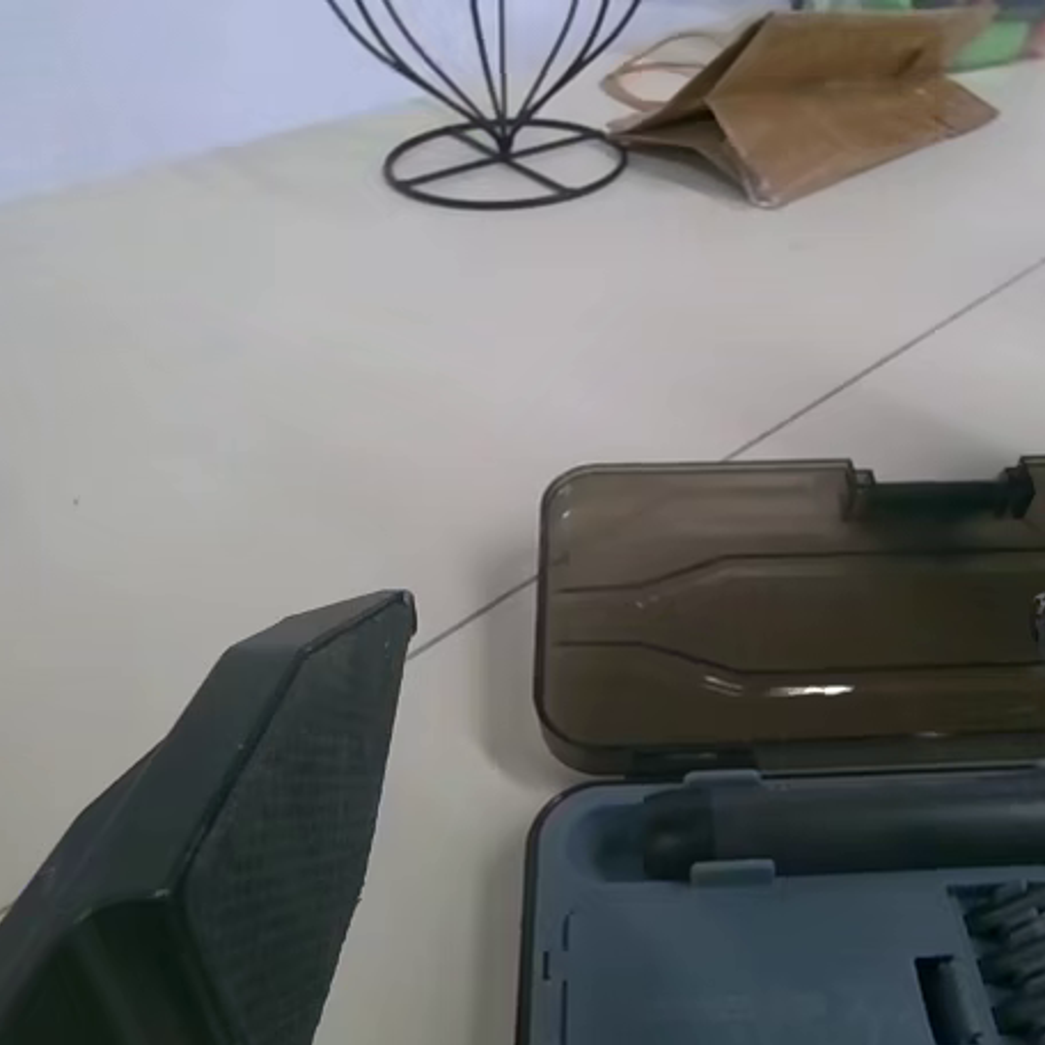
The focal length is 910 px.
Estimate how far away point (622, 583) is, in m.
0.223
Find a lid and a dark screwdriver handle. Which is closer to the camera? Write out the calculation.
Lid: pixel (175, 915), depth ~ 5.5 cm
Dark screwdriver handle: pixel (986, 819), depth ~ 17.3 cm
Depths: 5.5 < 17.3
Answer: lid
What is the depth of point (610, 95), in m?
0.566
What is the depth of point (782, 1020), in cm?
14.9
